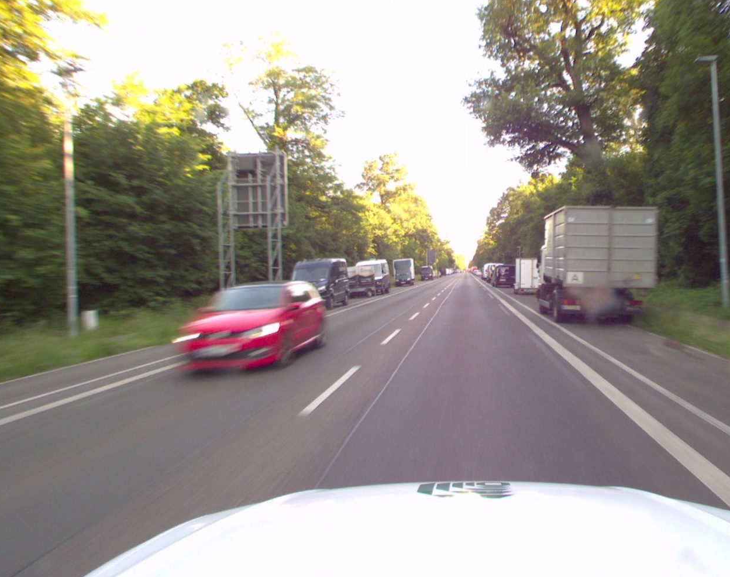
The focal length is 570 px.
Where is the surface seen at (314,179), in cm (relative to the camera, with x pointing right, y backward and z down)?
(-380, -4835, -904)

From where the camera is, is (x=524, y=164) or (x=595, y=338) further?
(x=524, y=164)

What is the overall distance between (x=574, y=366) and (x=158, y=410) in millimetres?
5868

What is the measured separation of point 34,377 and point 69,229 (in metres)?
14.2

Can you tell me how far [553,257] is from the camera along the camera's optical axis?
15998 mm

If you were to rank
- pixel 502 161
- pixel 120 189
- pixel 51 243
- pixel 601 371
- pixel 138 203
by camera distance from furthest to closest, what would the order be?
pixel 502 161
pixel 120 189
pixel 138 203
pixel 51 243
pixel 601 371

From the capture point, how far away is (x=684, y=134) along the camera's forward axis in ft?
68.9

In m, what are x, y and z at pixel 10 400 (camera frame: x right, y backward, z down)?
(-4.85, -8.99, 1.53)

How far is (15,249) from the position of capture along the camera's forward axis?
19.1 meters

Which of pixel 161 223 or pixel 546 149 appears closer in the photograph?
pixel 161 223

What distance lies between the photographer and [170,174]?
85.6 feet

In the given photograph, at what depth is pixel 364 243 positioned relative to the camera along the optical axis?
6820 cm

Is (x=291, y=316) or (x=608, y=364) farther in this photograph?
(x=291, y=316)

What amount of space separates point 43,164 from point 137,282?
5937mm

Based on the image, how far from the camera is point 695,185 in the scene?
778 inches

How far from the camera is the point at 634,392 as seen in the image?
666 cm

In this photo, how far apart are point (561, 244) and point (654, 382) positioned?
7.51 meters

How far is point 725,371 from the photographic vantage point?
25.8 feet

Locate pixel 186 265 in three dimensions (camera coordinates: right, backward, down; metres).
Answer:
(-8.02, -28.22, -1.10)

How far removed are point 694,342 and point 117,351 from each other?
13.0 meters

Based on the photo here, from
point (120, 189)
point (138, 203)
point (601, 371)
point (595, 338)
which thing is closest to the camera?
point (601, 371)

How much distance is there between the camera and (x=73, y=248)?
20352 millimetres

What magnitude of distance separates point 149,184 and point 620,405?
2519cm
